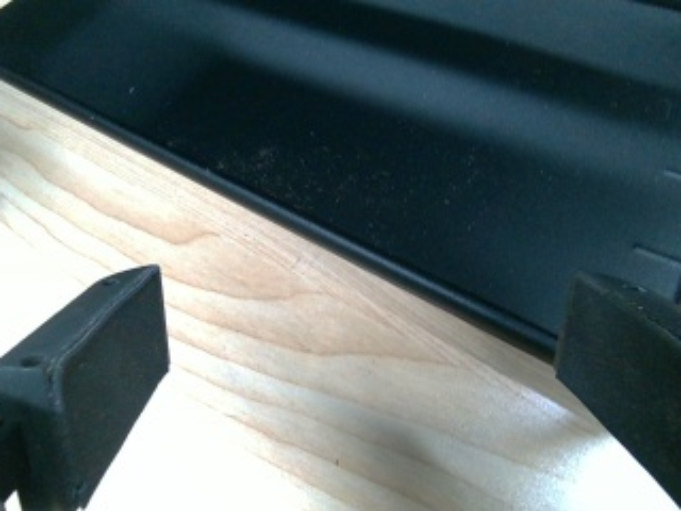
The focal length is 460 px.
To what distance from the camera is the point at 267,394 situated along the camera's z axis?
0.147m

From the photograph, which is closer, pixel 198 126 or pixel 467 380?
pixel 467 380

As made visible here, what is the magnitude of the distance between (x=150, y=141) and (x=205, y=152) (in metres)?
0.027

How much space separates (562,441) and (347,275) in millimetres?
83

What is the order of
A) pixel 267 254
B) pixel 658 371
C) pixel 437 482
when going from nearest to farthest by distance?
pixel 658 371 < pixel 437 482 < pixel 267 254

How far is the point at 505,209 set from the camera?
166mm

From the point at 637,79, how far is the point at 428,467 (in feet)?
0.566

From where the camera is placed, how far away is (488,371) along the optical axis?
0.147 metres

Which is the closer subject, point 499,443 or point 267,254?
point 499,443

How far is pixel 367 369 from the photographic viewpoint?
14.9 centimetres

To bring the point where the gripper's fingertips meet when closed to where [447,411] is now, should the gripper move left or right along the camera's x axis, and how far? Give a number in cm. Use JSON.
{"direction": "right", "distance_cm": 2.8}

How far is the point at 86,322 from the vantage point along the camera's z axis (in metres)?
0.069

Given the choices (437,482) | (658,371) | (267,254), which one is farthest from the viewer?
(267,254)

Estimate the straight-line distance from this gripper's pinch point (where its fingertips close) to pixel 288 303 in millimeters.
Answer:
56

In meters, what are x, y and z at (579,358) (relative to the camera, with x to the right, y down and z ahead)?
(0.046, 0.020, 0.091)

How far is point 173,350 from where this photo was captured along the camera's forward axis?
0.157 metres

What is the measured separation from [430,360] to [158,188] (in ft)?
0.430

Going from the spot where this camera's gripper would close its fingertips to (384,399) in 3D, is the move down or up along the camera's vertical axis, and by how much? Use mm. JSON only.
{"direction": "down", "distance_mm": 38}

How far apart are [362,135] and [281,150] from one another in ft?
0.110

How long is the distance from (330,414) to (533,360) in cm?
6.5

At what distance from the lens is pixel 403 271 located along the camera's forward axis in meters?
0.158

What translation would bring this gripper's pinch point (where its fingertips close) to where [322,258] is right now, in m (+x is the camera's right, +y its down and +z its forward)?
(-0.011, -0.005, 0.057)

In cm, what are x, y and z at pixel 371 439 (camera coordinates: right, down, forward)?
(0.9, 5.5, 13.9)

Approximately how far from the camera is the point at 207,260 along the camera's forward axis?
0.174 metres

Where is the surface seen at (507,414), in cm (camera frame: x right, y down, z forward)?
(5.0, 4.8, 14.0)

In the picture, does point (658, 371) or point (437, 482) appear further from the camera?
point (437, 482)

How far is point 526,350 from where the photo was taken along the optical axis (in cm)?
14.5
